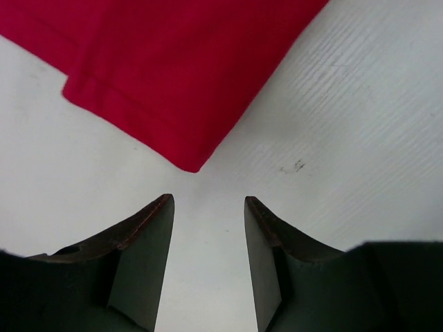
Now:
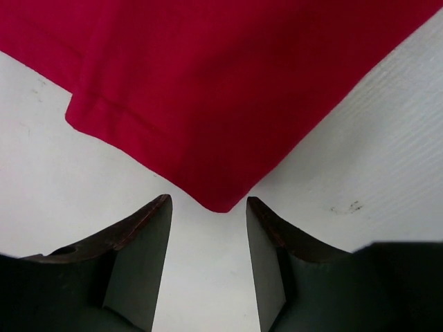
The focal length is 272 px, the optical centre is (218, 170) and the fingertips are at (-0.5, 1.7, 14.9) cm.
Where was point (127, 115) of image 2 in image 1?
[114, 92]
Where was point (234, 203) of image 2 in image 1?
[202, 164]
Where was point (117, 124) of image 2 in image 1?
[105, 98]
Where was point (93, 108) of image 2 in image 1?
[85, 85]
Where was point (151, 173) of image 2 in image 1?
[136, 142]
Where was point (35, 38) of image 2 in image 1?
[38, 29]
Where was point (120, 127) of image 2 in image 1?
[107, 101]
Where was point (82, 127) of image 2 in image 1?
[77, 101]
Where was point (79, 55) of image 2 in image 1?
[75, 43]
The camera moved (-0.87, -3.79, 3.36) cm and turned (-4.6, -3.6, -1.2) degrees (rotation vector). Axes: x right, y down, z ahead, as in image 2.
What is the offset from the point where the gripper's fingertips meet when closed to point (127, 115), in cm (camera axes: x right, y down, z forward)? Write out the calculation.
In image 1: (114, 92)
Lens distortion: small
Corrected for the turn = (114, 92) rotated by (4.6, 3.6, 1.2) degrees = (133, 68)
Disparity in y = 68 - 115 = -47 px
Pixels from centre = 68 - 170 = -102 px
Depth = (focal length * move down - pixels from centre * move ahead) / disparity = (272 * (-3.79) - (-102) * 3.36) / (-47) = (-1030.88 - (-342.72)) / (-47) = -688.16 / (-47) = 14.6 cm
Right of the camera = (x - centre x) * depth / focal length = (127 - 218) * 14.6 / 272 = -4.9 cm
Down from the camera = (y - centre y) * depth / focal length = (115 - 170) * 14.6 / 272 = -3.0 cm
From the fingertips = (right, down, depth) - fingertips = (-4.9, -3.0, 14.6) - (-0.5, 1.7, 14.9) = (-4.4, -4.7, -0.3) cm
Between the fingers? no
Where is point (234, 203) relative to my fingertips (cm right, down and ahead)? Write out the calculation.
In image 1: (202, 164)
Lens distortion: small
Corrected for the turn = (202, 164) rotated by (4.6, 3.6, 1.2) degrees = (219, 142)
Disparity in y = 142 - 203 = -61 px
Pixels from centre = 142 - 170 = -28 px
Depth = (focal length * move down - pixels from centre * move ahead) / disparity = (272 * (-3.79) - (-28) * 3.36) / (-61) = (-1030.88 - (-94.08)) / (-61) = -936.8 / (-61) = 15.4 cm
Right of the camera = (x - centre x) * depth / focal length = (234 - 218) * 15.4 / 272 = 0.9 cm
Down from the camera = (y - centre y) * depth / focal length = (203 - 170) * 15.4 / 272 = 1.9 cm
From the fingertips = (right, down, depth) - fingertips = (0.9, 1.9, 15.4) - (-0.5, 1.7, 14.9) = (1.4, 0.2, 0.5) cm
Between the fingers? yes
